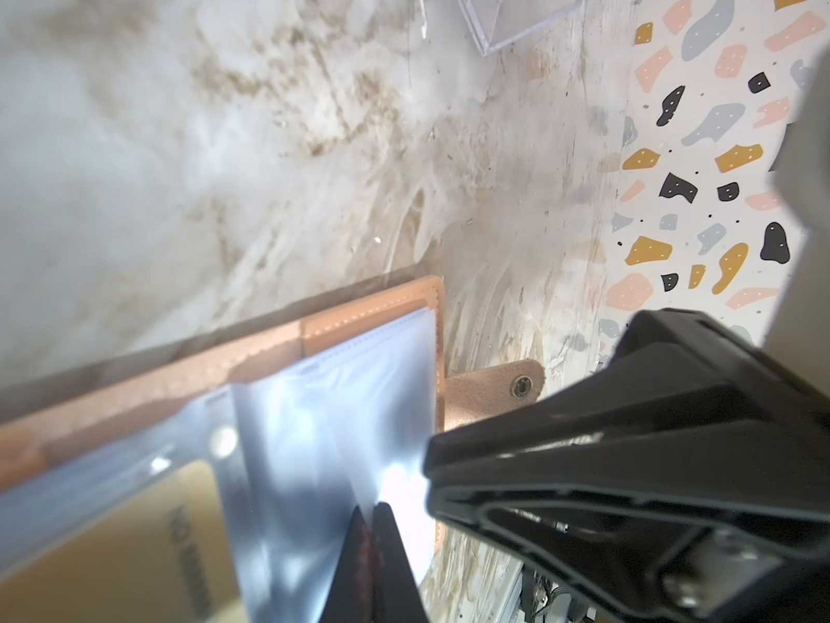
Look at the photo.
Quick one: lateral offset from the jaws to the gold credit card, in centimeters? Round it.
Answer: 4 to the left
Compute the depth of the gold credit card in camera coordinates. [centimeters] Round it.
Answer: 5
